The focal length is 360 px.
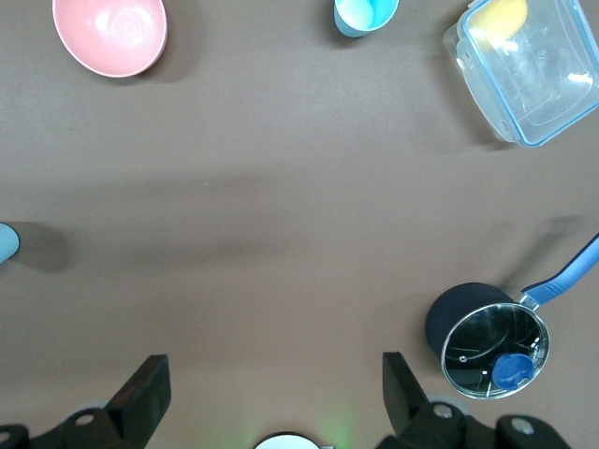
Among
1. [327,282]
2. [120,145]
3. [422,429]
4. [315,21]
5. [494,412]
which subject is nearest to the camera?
[422,429]

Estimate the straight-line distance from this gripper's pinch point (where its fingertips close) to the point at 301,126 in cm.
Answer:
43.1

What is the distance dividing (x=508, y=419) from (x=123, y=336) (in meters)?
0.653

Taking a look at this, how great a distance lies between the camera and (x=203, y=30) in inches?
19.72

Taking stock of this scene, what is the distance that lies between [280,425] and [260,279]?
30.4 centimetres

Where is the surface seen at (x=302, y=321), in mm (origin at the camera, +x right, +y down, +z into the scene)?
(2, 165, 628)

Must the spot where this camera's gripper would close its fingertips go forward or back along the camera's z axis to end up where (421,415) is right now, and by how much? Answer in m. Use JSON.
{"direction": "back", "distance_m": 0.060}

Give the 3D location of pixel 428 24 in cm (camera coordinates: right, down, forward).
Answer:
(18.0, -28.6, 51.0)

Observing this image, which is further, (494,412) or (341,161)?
(494,412)

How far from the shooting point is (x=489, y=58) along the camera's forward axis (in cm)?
48.5

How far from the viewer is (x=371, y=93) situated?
53.2 cm

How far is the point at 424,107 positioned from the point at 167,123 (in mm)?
383

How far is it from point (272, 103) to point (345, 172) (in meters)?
0.150

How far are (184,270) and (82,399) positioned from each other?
1.068 feet

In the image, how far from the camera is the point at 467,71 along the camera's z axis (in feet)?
1.636

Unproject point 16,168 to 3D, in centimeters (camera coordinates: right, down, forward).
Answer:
(-43.0, -8.6, 54.0)

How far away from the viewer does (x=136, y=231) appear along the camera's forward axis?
22.60 inches

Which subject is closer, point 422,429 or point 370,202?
point 422,429

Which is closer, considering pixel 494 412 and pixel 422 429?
pixel 422 429

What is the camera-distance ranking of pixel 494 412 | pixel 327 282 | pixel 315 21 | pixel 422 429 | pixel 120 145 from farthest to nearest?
1. pixel 494 412
2. pixel 327 282
3. pixel 120 145
4. pixel 315 21
5. pixel 422 429

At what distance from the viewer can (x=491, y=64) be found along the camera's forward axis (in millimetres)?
487

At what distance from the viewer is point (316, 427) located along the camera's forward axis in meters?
0.691

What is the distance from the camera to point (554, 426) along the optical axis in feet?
2.324

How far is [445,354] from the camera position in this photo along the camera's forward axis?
60.5 centimetres

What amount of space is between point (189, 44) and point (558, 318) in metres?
0.761

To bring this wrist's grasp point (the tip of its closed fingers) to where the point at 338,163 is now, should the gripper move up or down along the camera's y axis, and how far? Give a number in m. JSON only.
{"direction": "up", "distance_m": 0.156}

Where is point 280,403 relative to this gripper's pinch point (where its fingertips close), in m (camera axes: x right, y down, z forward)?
(-0.029, 0.272, 0.509)
